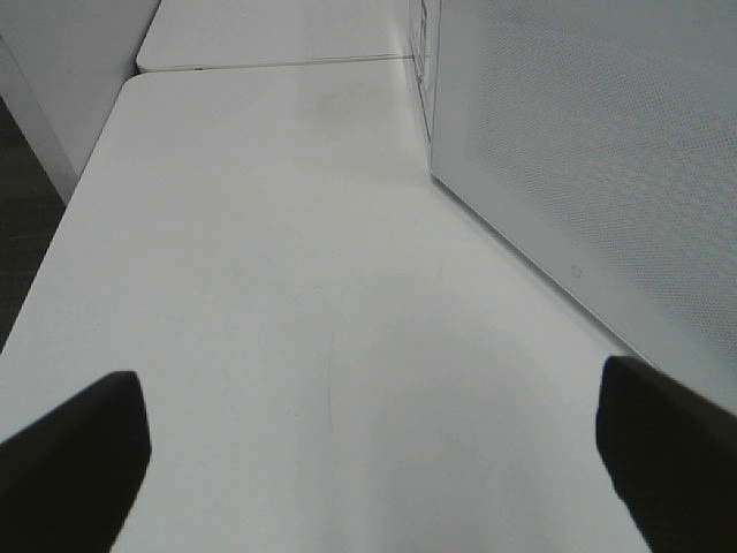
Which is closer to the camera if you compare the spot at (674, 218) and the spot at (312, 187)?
The spot at (674, 218).
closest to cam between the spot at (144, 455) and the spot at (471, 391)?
The spot at (144, 455).
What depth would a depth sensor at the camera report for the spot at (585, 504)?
34.6 cm.
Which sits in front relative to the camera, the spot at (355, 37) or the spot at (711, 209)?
The spot at (711, 209).
